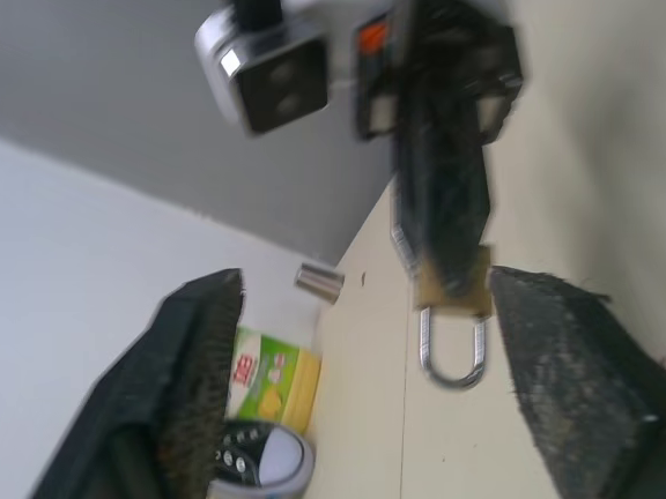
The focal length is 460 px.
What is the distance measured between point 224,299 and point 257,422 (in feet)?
1.626

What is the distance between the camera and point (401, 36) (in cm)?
14.3

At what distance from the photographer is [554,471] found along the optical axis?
7.5 centimetres

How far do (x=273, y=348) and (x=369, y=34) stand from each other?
0.515 m

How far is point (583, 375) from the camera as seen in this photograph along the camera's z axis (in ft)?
0.223

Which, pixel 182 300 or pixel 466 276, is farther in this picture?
pixel 466 276

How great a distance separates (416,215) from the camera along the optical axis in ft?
0.463

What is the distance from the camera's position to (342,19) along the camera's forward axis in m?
0.161

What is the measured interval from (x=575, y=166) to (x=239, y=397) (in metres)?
0.461

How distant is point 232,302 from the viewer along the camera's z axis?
9.5 cm

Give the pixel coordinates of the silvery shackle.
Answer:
[453, 345]

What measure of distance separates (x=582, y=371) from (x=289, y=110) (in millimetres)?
146

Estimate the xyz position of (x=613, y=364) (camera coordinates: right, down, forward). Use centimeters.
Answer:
(4.0, 1.6, 6.4)

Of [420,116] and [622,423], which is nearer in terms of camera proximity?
[622,423]

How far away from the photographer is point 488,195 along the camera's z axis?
135 millimetres

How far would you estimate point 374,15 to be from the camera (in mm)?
160

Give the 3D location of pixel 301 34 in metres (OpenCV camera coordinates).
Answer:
(-0.011, -0.076, 0.157)

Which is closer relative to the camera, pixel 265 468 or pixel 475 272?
pixel 475 272
